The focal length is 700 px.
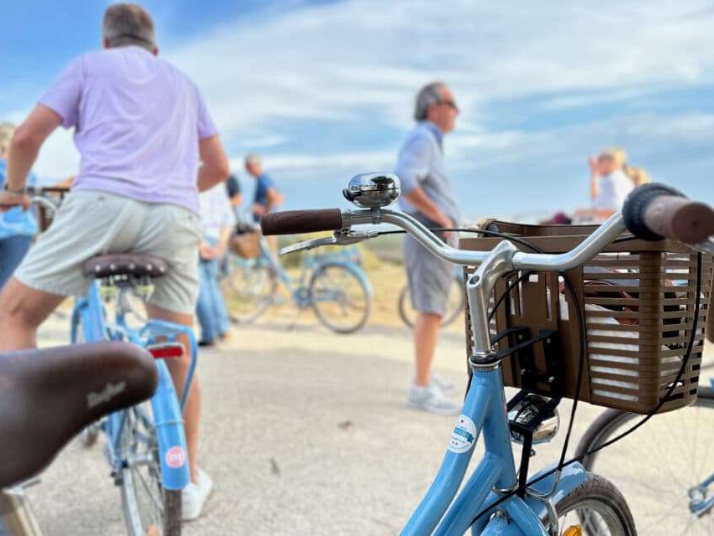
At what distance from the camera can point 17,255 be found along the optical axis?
234 inches

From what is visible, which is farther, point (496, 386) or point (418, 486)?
point (418, 486)

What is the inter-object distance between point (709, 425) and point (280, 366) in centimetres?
368

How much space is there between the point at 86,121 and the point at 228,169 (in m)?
0.70

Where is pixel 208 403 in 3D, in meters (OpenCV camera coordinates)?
(-1.00, 0.91, 4.73)

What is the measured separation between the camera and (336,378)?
548cm

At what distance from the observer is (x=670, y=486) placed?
3.13 metres

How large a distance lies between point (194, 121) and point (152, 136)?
24 cm

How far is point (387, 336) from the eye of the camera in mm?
7617

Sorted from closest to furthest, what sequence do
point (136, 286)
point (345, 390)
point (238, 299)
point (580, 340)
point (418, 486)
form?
point (580, 340) < point (136, 286) < point (418, 486) < point (345, 390) < point (238, 299)

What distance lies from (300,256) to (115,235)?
6.93 m

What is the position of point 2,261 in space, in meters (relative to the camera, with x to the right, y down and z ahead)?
(-3.01, -0.05, 5.93)

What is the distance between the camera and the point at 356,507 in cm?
306

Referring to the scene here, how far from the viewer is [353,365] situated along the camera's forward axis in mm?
6023

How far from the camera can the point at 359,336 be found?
7637mm

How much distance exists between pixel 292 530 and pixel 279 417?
5.15 feet

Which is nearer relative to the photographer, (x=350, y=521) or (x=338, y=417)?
(x=350, y=521)

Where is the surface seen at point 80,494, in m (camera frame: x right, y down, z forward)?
(-1.26, 1.04, 3.20)

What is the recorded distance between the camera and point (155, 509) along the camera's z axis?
254 centimetres

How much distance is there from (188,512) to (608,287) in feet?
7.17

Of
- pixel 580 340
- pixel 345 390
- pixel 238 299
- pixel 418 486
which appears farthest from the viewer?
pixel 238 299

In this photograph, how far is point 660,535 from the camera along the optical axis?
2640 mm

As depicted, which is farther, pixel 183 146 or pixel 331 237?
pixel 183 146
